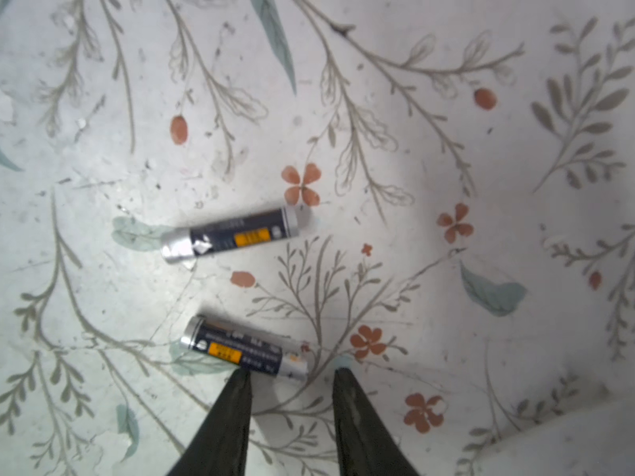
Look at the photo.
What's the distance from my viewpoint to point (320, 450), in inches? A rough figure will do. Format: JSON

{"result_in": 4}

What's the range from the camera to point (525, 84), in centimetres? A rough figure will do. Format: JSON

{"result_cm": 9}

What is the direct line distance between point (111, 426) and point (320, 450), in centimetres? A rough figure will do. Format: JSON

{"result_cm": 8}

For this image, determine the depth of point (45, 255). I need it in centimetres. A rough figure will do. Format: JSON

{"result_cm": 8}

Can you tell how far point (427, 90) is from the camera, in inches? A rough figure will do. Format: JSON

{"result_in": 3}

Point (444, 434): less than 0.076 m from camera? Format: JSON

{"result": false}

